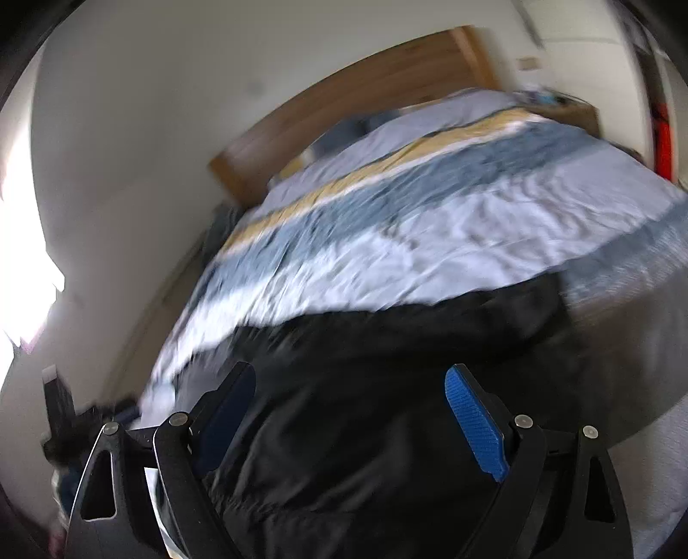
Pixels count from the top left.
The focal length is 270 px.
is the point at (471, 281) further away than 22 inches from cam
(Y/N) N
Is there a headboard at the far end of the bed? Yes, there is.
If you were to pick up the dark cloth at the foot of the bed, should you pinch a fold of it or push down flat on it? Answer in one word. Pinch
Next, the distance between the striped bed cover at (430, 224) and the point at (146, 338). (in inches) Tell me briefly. 62.8 inches or so.
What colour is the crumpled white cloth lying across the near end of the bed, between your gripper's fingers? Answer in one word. Black
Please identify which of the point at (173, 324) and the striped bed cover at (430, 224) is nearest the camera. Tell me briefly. Going with the striped bed cover at (430, 224).
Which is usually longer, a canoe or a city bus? A city bus
